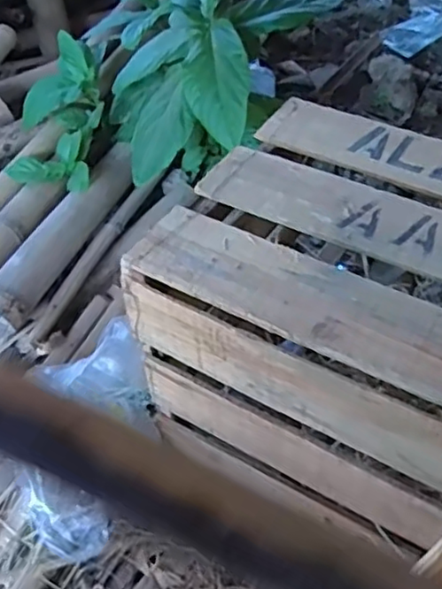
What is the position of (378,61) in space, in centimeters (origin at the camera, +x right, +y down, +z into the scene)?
(36.5, -54.1, 145.4)

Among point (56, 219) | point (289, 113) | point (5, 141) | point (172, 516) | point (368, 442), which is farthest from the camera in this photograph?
point (5, 141)

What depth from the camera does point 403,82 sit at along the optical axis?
1436 millimetres

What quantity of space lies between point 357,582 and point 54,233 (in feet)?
2.85

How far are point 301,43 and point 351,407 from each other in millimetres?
1339

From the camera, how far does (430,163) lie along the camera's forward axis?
0.69 m

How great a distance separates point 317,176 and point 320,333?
0.688ft

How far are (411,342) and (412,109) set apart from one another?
105.6cm

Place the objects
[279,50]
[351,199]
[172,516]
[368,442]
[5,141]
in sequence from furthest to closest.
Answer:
[279,50] → [5,141] → [351,199] → [368,442] → [172,516]

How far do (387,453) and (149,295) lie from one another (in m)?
0.26

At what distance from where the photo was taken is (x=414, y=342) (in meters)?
0.53

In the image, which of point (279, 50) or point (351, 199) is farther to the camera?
point (279, 50)

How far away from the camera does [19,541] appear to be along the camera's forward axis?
0.79 m

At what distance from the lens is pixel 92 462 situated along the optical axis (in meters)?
0.27

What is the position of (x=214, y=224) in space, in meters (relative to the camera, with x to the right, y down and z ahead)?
(-0.006, -0.071, 0.637)

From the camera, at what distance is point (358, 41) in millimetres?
1611

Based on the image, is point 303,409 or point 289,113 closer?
point 303,409

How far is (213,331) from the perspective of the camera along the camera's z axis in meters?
0.59

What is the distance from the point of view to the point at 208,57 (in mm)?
992

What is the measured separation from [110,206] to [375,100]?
711mm

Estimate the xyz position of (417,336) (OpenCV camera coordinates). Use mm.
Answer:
(163, 35, 528)

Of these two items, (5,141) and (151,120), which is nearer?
(151,120)

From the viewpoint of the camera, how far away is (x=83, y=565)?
758 millimetres
